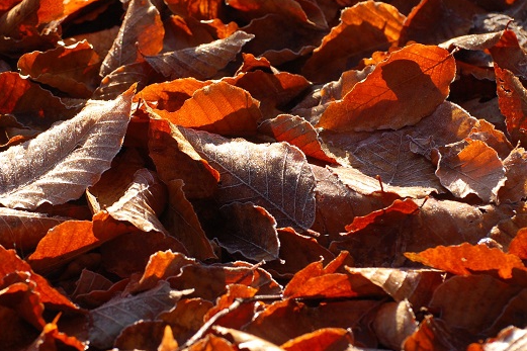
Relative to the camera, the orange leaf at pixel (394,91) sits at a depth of 60.4 centimeters.
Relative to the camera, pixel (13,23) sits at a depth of 65.6 centimeters.
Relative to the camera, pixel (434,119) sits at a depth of 60.2 centimeters.
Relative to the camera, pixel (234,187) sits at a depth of 56.2 centimeters.
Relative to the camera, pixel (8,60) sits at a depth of 65.9 centimeters.
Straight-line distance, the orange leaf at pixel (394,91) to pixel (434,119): 2.3 centimeters.
